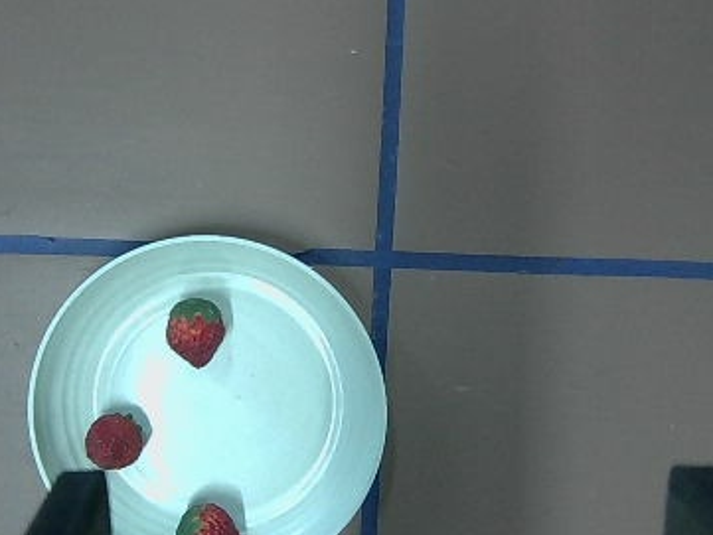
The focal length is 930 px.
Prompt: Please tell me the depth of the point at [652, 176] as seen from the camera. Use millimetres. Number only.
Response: 524

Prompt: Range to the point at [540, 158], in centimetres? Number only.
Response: 52.0

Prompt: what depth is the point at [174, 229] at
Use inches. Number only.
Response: 20.2

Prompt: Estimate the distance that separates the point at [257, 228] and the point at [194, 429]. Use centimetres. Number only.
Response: 12.0

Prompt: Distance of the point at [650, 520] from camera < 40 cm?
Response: No

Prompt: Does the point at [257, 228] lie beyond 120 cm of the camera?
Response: No

